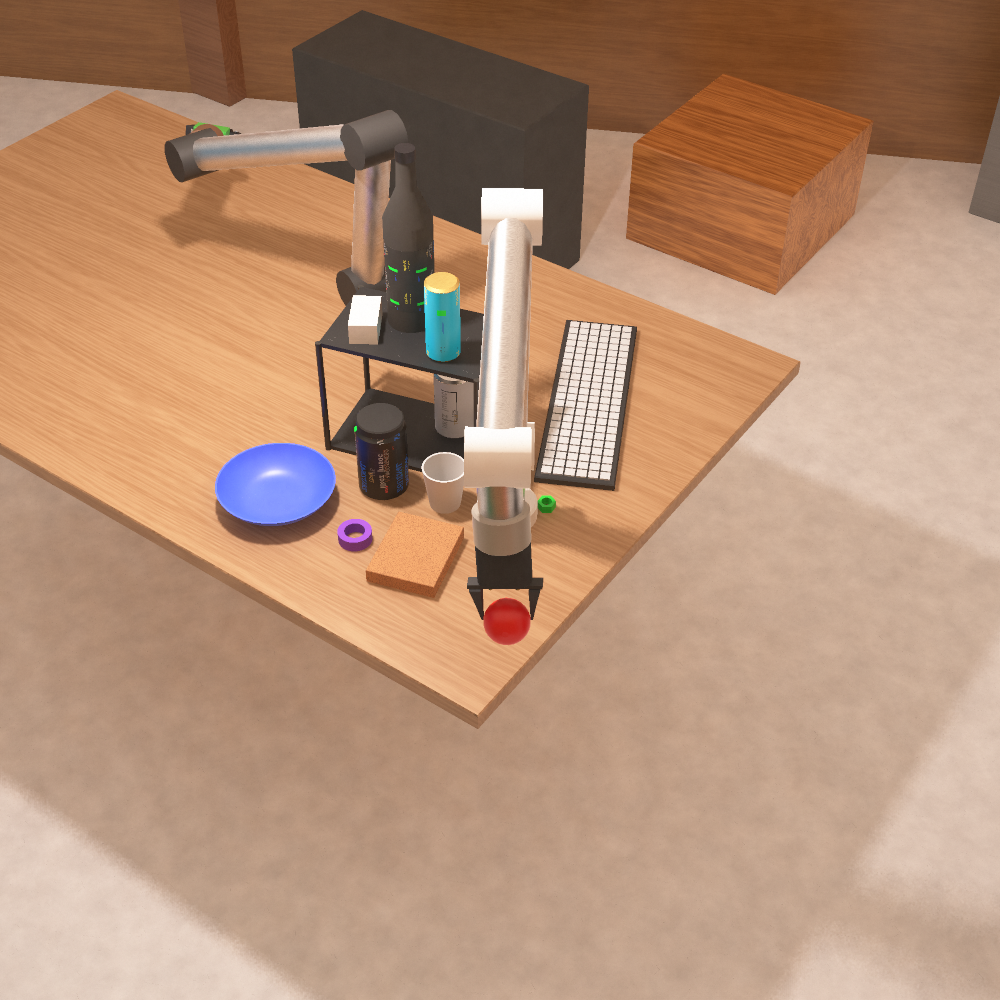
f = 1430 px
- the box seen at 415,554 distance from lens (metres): 2.16
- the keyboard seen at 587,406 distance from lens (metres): 2.43
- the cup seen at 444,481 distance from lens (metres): 2.20
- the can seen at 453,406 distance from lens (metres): 2.33
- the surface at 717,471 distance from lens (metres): 3.49
